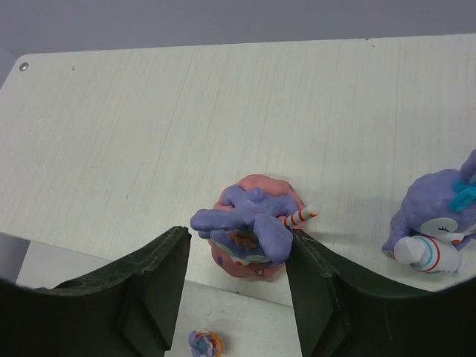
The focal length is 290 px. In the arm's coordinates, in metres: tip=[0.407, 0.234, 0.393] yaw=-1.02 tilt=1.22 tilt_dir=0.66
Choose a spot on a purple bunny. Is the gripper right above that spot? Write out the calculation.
Purple bunny: pixel (436, 212)
Where the gripper would land: (251, 229)
Gap right in the picture ≈ 0.091 m
Gap up in the picture ≈ -0.005 m, after correcting for the viewing angle (in raw pixels, the point is above the landing spot)
Picture right, in the arm's axes = (cos(yaw), sin(yaw)) = (cos(-1.02), sin(-1.02)) = (0.523, -0.852)
Picture up, in the arm's axes = (-sin(yaw), cos(yaw)) = (0.852, 0.523)
Move = gap right × picture right + gap up × picture up = 0.091 × (0.523, -0.852) + (-0.005) × (0.852, 0.523) = (0.043, -0.080) m
Target = tip + move = (0.407, 0.234) + (0.043, -0.080) = (0.450, 0.154) m
Length of the move = √(0.043² + (-0.080)²) = 0.091 m
Lined up (within 0.02 m)? 0.091 ≥ 0.02, so no
